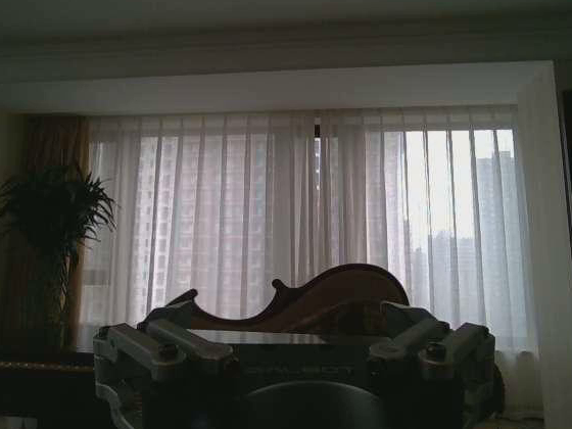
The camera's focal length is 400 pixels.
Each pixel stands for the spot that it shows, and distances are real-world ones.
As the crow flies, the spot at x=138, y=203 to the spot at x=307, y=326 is 1.89 m.
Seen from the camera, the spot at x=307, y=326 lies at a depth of 2.21 m.
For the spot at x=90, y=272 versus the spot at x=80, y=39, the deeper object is the spot at x=90, y=272.
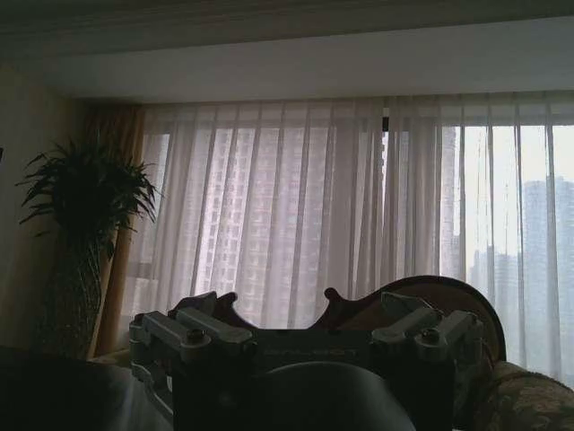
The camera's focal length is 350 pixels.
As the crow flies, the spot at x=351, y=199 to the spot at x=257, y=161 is 0.77 m.
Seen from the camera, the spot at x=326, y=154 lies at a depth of 2.58 m.
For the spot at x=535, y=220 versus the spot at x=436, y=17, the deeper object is the spot at x=535, y=220.
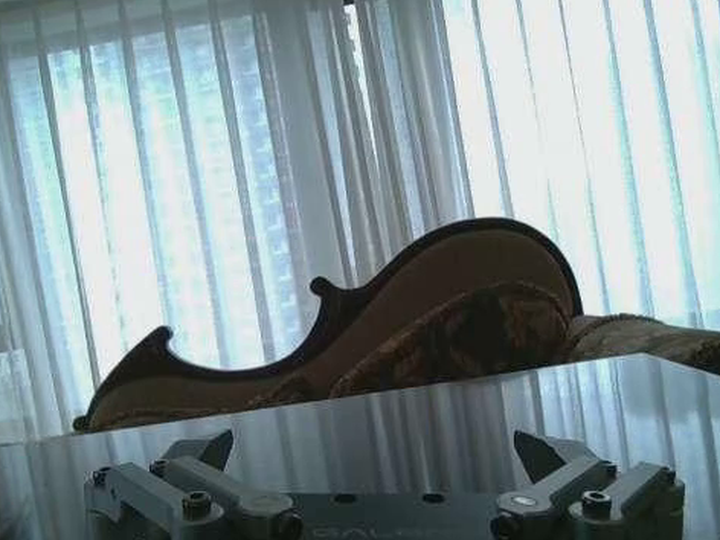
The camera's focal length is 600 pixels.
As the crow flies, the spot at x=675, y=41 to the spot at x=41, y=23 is 2.67 m.
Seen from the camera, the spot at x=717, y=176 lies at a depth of 2.49 m.
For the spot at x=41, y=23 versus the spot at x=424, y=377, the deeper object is the spot at x=41, y=23.
